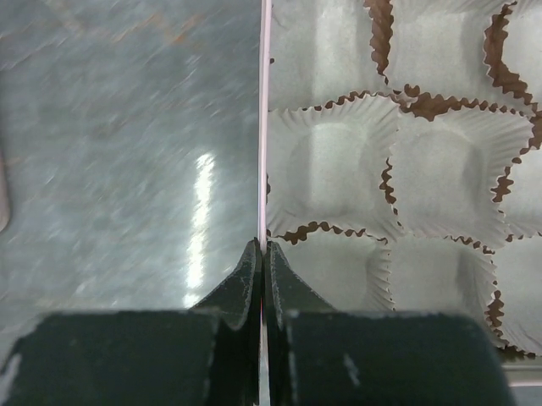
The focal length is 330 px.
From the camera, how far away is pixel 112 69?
0.844 ft

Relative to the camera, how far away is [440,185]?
0.637ft

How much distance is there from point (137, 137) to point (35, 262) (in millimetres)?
143

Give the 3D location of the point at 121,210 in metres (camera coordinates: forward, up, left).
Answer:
(0.270, -0.005, 0.121)

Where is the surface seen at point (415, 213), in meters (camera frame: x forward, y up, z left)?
(0.193, -0.006, -0.086)

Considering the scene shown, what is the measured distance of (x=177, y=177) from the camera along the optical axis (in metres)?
0.263

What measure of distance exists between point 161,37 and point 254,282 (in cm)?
22.9

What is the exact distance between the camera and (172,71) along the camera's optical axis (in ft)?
0.833

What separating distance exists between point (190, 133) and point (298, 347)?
24.4 centimetres

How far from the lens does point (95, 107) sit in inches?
10.31

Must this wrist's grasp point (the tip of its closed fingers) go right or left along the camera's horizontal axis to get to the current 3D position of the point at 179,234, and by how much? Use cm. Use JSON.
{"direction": "left", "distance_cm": 7.1}

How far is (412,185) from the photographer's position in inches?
7.57

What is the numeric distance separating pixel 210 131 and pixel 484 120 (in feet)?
0.596

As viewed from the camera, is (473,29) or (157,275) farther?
(157,275)

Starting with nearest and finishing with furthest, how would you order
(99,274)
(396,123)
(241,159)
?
1. (396,123)
2. (241,159)
3. (99,274)

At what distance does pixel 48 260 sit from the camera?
0.281 m

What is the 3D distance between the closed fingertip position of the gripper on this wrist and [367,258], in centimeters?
7.4

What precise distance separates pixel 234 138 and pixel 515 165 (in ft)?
0.598

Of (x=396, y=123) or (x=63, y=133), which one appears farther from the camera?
(x=63, y=133)

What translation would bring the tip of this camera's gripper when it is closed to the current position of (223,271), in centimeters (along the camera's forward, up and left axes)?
(12.0, -3.5, 3.5)

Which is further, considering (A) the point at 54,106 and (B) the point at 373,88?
(A) the point at 54,106

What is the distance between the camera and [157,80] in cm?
25.6

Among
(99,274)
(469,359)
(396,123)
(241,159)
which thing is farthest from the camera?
(99,274)

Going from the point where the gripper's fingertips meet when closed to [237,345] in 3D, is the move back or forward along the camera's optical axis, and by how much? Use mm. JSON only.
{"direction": "back", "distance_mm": 104}

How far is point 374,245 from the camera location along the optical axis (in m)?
0.193

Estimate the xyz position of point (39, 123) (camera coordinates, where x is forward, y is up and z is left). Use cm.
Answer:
(26.8, 6.5, 18.9)

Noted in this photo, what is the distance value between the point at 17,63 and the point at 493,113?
344mm
